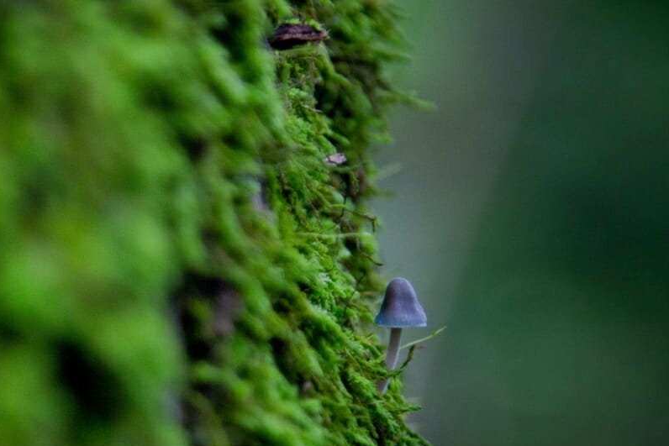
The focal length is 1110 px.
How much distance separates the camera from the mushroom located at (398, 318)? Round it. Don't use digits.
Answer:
Nineteen centimetres.
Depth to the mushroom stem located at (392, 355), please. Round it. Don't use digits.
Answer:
Nineteen centimetres.
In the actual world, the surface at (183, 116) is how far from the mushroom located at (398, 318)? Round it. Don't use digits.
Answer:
Eight centimetres.
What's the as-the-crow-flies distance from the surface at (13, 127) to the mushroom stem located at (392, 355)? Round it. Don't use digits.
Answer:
Nine centimetres.
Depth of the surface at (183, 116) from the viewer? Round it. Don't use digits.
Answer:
Thirteen centimetres.
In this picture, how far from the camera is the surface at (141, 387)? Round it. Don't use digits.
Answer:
Twelve centimetres.
